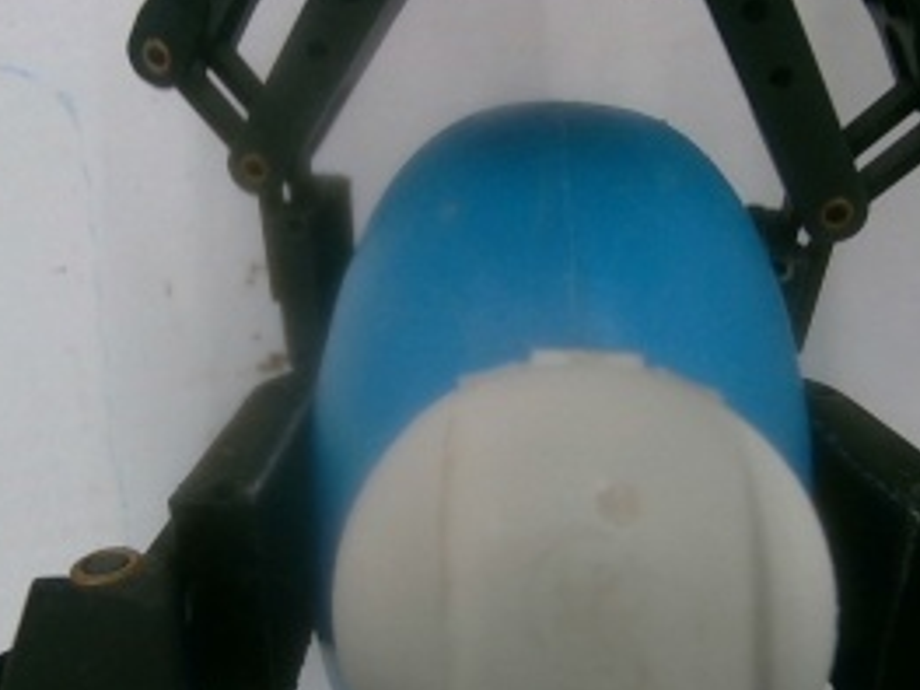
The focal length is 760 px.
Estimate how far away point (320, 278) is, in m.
0.145
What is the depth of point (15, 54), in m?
0.270
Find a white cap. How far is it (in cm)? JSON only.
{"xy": [585, 590], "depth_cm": 5.6}
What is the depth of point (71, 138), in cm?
26.9
